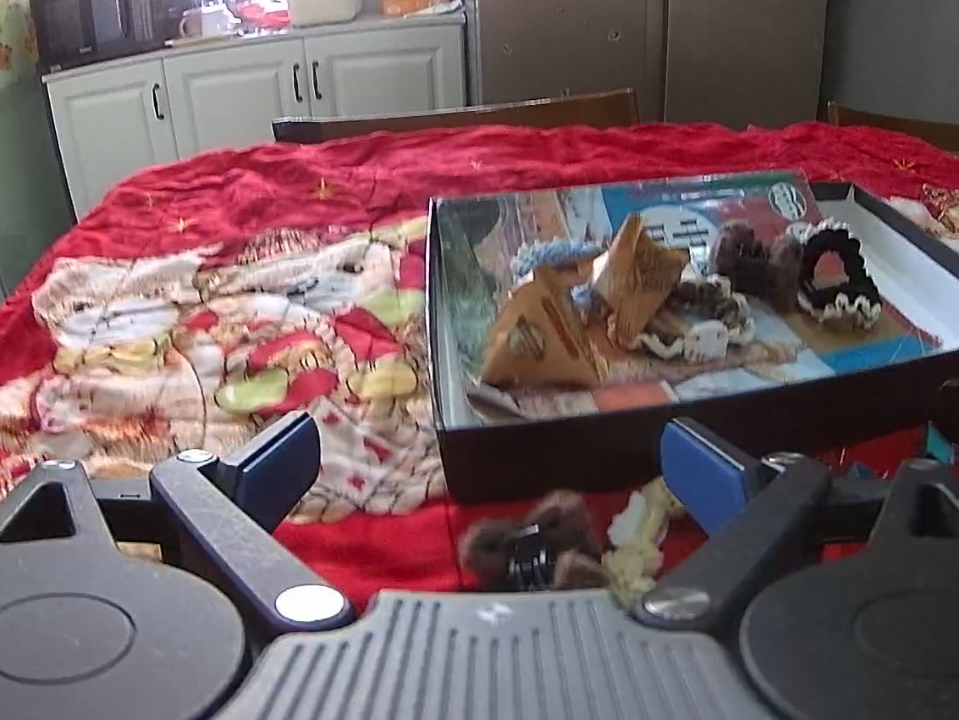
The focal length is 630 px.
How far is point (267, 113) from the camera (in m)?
1.704
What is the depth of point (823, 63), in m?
1.500
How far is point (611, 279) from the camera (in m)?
0.296
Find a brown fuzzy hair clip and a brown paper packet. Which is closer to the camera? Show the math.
Brown fuzzy hair clip: pixel (553, 544), depth ~ 17.6 cm
Brown paper packet: pixel (538, 345), depth ~ 27.0 cm
Comparison: 17.6 < 27.0
Answer: brown fuzzy hair clip
